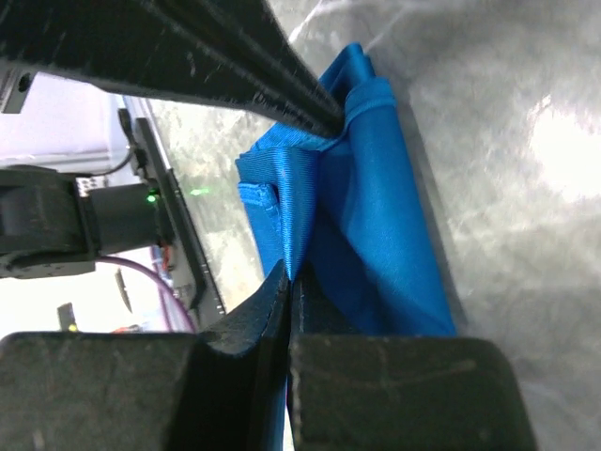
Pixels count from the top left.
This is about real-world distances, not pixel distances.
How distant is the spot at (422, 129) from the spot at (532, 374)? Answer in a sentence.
The spot at (532, 374) and the spot at (422, 129) are 2.9 in apart.

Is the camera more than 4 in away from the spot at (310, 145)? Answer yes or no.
yes

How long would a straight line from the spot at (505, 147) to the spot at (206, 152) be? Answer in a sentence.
The Euclidean distance from the spot at (505, 147) to the spot at (206, 152) measures 8.3 in.

